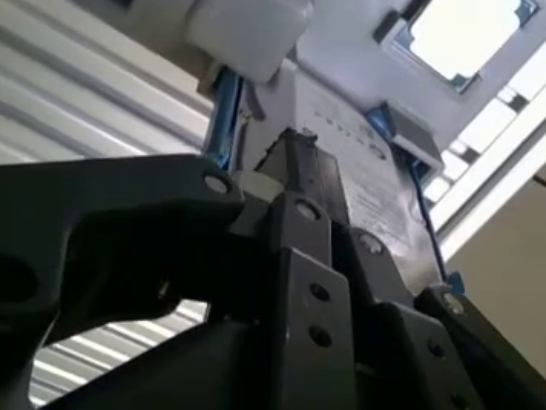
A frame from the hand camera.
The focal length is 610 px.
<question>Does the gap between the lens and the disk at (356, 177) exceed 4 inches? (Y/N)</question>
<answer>Y</answer>
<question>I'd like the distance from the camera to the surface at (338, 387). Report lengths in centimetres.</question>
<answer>roughly 7.7 centimetres</answer>
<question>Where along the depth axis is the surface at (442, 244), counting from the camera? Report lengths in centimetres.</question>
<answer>roughly 38.3 centimetres</answer>
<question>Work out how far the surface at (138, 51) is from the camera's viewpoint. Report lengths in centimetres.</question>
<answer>roughly 31.6 centimetres</answer>
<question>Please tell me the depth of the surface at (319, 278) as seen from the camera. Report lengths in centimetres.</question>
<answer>roughly 9.8 centimetres</answer>
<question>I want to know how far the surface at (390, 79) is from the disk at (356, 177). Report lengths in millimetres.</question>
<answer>roughly 87 millimetres</answer>
